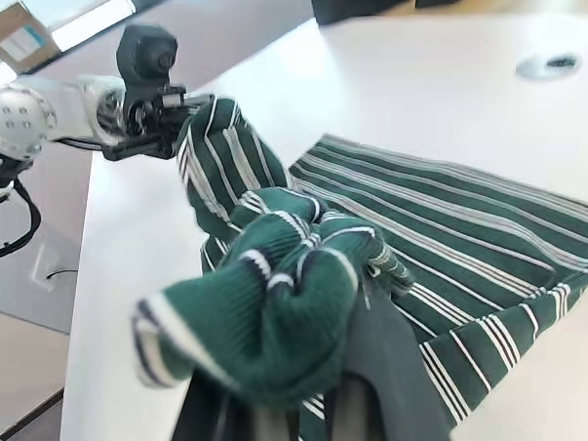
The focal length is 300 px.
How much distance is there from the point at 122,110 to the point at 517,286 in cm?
37.0

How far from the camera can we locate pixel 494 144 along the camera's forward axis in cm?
27.2

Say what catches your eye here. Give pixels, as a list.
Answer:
- T-shirt (289,282)

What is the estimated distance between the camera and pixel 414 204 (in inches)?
10.19

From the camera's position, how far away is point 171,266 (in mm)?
343

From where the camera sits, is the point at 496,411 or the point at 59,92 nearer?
the point at 496,411

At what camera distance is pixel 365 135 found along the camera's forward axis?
1.211 ft

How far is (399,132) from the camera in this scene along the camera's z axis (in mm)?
345

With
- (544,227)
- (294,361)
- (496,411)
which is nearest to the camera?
(294,361)

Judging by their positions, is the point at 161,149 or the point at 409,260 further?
the point at 161,149

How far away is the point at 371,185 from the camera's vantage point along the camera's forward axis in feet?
0.979

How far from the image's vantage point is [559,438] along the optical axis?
0.416 ft

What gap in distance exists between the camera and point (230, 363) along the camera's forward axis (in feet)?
0.183

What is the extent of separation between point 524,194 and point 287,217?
0.229 m

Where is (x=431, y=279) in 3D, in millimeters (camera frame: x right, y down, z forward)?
(97, 42, 205)

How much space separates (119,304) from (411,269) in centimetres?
31.0

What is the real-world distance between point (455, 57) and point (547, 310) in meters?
0.384

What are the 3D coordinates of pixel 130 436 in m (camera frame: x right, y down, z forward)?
(-0.123, 0.162, 0.217)
